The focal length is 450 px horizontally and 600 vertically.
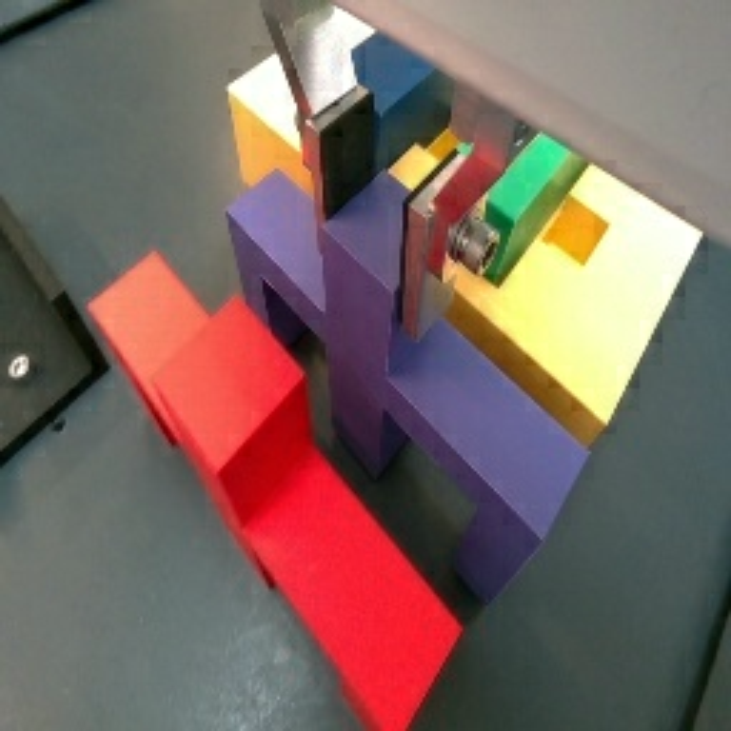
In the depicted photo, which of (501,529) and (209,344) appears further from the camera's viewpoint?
(501,529)

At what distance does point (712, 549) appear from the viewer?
0.680 feet

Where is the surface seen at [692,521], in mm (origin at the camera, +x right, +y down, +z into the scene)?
(161, 56, 212)

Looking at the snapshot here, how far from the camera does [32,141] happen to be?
0.31 metres

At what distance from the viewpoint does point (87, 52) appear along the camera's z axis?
35.0 centimetres

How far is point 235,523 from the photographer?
0.492ft

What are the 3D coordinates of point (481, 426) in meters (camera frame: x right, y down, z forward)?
(0.044, 0.017, 0.159)

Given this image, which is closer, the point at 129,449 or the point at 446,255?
the point at 446,255

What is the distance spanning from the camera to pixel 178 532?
20.2 cm

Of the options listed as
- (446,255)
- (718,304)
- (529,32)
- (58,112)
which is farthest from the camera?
(58,112)

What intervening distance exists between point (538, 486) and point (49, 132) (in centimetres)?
35.5

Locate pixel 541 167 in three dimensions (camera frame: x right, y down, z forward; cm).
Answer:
(7.8, -6.3, 18.8)

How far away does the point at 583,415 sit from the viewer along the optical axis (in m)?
0.18

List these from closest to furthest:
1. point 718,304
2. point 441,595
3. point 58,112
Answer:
point 441,595, point 718,304, point 58,112

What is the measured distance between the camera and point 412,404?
16.4cm

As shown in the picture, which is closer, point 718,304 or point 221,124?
point 718,304

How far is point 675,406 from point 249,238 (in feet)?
0.76

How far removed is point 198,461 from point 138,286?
2.65 inches

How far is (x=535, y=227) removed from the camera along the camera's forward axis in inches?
8.17

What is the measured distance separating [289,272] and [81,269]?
0.15m

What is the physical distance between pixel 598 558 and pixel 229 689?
0.17 metres

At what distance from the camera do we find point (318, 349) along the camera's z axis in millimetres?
245

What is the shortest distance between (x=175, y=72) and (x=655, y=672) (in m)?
0.41
